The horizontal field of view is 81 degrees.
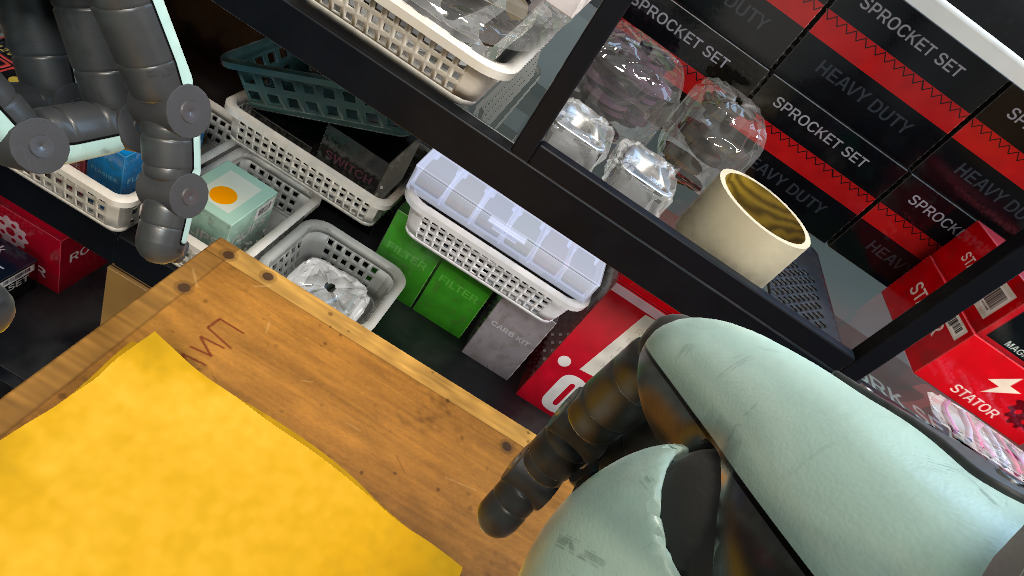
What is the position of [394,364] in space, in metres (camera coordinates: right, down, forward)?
(-0.065, 0.042, 0.335)

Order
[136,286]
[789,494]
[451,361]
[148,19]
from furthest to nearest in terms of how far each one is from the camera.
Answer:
[136,286] → [451,361] → [148,19] → [789,494]

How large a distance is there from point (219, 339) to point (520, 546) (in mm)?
178

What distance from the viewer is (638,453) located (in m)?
0.094

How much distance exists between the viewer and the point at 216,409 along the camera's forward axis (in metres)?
0.254

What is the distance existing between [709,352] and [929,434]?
36 mm

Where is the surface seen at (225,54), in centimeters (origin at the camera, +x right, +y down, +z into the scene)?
(-21.4, -17.5, 45.3)

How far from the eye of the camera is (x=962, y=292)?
0.950 feet

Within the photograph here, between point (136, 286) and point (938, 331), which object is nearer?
point (938, 331)

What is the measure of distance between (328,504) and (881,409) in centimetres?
22.6

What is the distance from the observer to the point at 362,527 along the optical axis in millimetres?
254

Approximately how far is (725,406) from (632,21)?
0.392m

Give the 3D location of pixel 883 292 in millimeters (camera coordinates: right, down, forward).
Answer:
(282, 3, 459)

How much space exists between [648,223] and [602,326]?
0.153 metres

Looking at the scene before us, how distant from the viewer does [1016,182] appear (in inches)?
16.37

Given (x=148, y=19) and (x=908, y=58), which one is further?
(x=908, y=58)

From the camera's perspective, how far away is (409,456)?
0.301 metres

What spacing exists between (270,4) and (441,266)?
0.763 ft

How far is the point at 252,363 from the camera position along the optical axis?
29.2 centimetres

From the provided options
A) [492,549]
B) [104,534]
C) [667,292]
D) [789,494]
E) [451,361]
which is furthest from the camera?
[451,361]

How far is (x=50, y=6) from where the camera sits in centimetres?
17.0

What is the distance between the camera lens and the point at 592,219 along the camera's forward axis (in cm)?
32.1

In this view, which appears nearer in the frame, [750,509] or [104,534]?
[750,509]
